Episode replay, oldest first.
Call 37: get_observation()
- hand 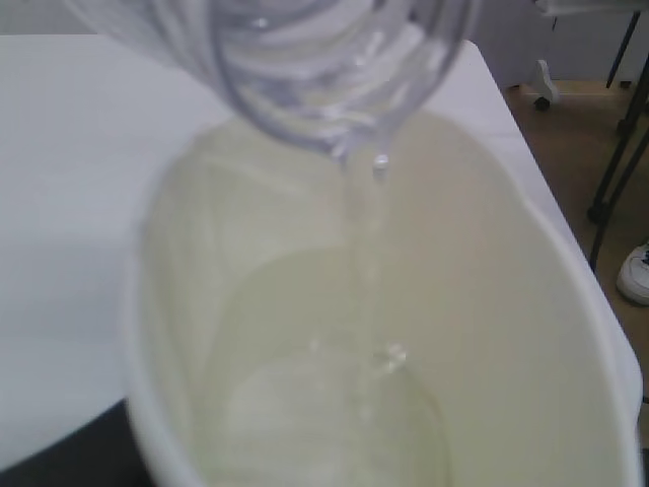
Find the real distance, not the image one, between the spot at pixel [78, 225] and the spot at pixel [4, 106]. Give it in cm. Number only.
18
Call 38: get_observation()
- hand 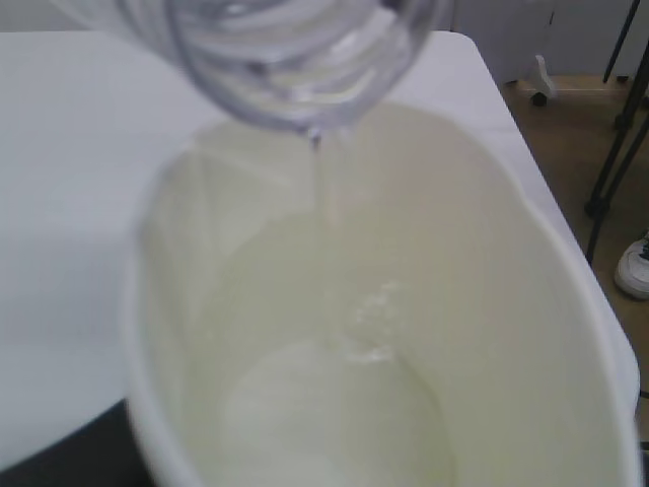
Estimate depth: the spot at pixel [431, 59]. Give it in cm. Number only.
45
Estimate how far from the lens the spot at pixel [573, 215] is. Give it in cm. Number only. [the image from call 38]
131
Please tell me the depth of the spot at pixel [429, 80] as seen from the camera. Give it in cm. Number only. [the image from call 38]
42
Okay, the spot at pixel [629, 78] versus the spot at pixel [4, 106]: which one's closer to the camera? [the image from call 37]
spot at pixel [4, 106]
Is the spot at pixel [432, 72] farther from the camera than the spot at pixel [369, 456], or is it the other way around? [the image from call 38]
spot at pixel [432, 72]
